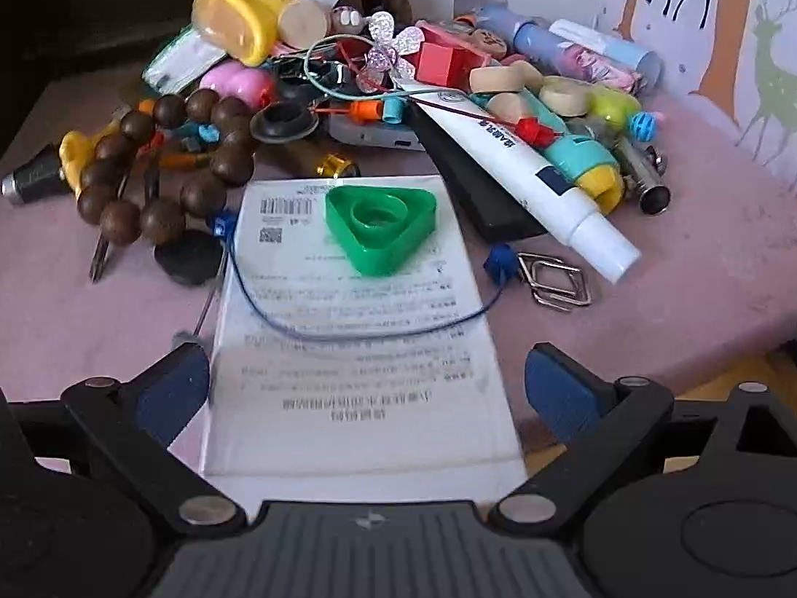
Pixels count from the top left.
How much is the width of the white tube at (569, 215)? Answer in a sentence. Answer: I'd estimate 1.9 centimetres.
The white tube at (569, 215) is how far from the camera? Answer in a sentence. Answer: I'd say 19.6 centimetres.
